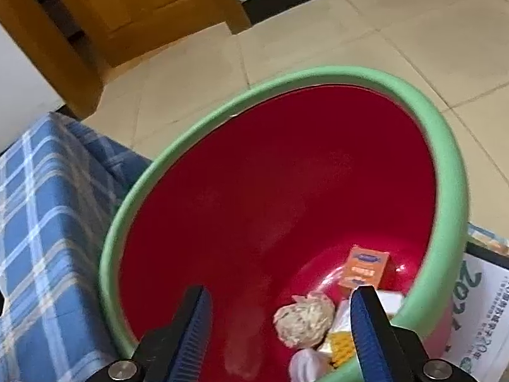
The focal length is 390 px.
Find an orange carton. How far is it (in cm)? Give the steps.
Pixel: (364, 265)
Edge pixels: (344, 264), (382, 275)
Apparent size = √((382 − 344)² + (275 − 264)²) = 40 px
True size ≈ 4.2 cm
Depth = focal length × true size ÷ apparent size = 390 × 4.2 ÷ 40 = 41.0 cm
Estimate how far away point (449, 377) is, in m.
0.071
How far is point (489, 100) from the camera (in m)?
0.880
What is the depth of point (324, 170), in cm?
34.8
